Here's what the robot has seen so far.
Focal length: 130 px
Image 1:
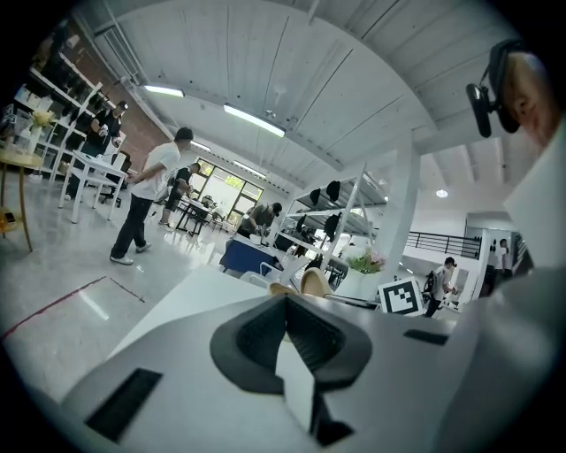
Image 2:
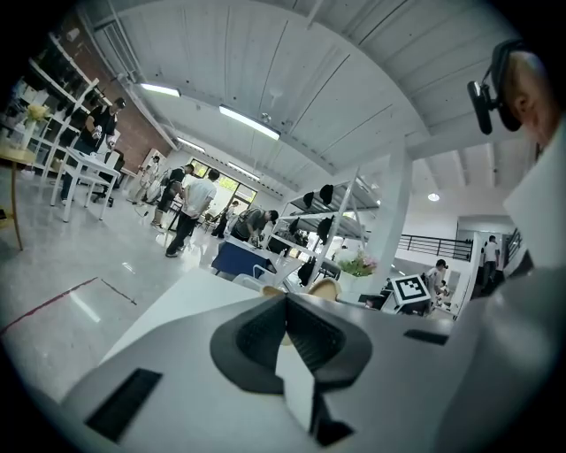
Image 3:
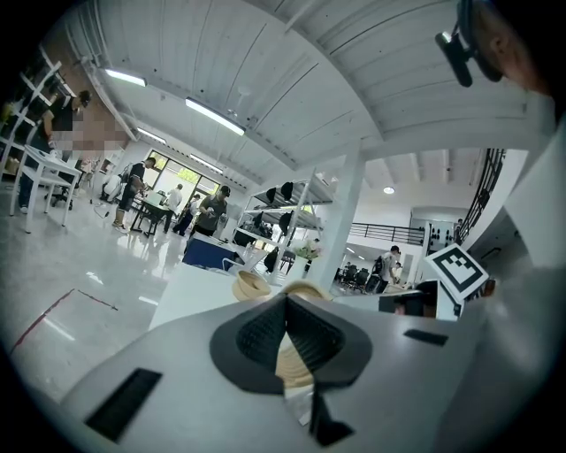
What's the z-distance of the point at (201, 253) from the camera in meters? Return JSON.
{"estimate_m": 1.64}

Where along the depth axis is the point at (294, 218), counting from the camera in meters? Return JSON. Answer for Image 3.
{"estimate_m": 1.38}

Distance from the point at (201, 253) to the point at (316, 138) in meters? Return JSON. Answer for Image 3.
{"estimate_m": 2.54}

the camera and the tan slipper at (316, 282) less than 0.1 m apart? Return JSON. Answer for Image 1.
{"estimate": false}

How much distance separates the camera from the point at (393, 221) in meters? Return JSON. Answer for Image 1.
{"estimate_m": 1.06}

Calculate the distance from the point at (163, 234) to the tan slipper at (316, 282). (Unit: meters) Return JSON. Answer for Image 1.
{"estimate_m": 3.02}

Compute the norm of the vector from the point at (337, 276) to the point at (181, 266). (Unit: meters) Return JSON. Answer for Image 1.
{"estimate_m": 3.69}

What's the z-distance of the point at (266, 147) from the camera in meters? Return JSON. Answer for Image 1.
{"estimate_m": 3.18}

